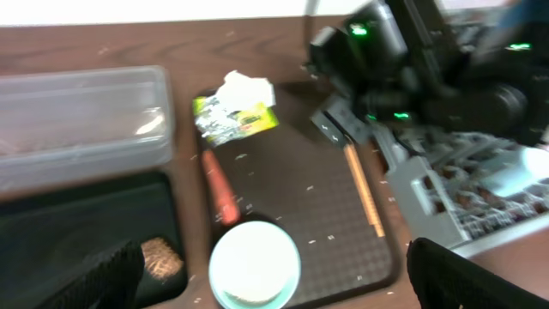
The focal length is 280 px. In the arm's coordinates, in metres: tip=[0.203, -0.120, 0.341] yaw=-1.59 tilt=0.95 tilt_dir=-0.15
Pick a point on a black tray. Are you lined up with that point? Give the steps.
Black tray: pixel (62, 226)
Going straight down, the gripper lands at: (230, 288)
Offset right in the picture ≈ -0.247 m
Offset up in the picture ≈ 0.075 m
Picture right, in the arm's axes = (cos(yaw), sin(yaw)) = (cos(-1.59), sin(-1.59)) = (-0.019, -1.000)
Picture up, in the arm's axes = (-sin(yaw), cos(yaw)) = (1.000, -0.019)
Move = offset right × picture right + offset up × picture up = -0.247 × (-0.019, -1.000) + 0.075 × (1.000, -0.019) = (0.080, 0.246) m
New position = tip + move = (0.203, -0.120) + (0.080, 0.246) = (0.283, 0.126) m
Length of the move = √(0.080² + 0.246²) = 0.259 m
Lined up (within 0.02 m)? 0.259 ≥ 0.02, so no
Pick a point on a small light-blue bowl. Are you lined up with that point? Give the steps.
Small light-blue bowl: pixel (254, 227)
Going straight down, the gripper lands at: (230, 288)
Offset right in the picture ≈ 0.024 m
Offset up in the picture ≈ 0.079 m
Picture right, in the arm's axes = (cos(yaw), sin(yaw)) = (cos(-1.59), sin(-1.59)) = (-0.019, -1.000)
Picture up, in the arm's axes = (-sin(yaw), cos(yaw)) = (1.000, -0.019)
Move = offset right × picture right + offset up × picture up = 0.024 × (-0.019, -1.000) + 0.079 × (1.000, -0.019) = (0.079, -0.026) m
New position = tip + move = (0.203, -0.120) + (0.079, -0.026) = (0.282, -0.146) m
Length of the move = √(0.079² + (-0.026)²) = 0.083 m
Lined up (within 0.02 m)? 0.083 ≥ 0.02, so no
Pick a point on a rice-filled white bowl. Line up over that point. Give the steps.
Rice-filled white bowl: pixel (254, 261)
Going straight down, the gripper lands at: (230, 288)
Offset right in the picture ≈ 0.030 m
Offset up in the picture ≈ 0.037 m
Picture right, in the arm's axes = (cos(yaw), sin(yaw)) = (cos(-1.59), sin(-1.59)) = (-0.019, -1.000)
Picture up, in the arm's axes = (-sin(yaw), cos(yaw)) = (1.000, -0.019)
Move = offset right × picture right + offset up × picture up = 0.030 × (-0.019, -1.000) + 0.037 × (1.000, -0.019) = (0.036, -0.031) m
New position = tip + move = (0.203, -0.120) + (0.036, -0.031) = (0.239, -0.151) m
Length of the move = √(0.036² + (-0.031)²) = 0.048 m
Already lined up (within 0.02 m)? 0.048 ≥ 0.02, so no
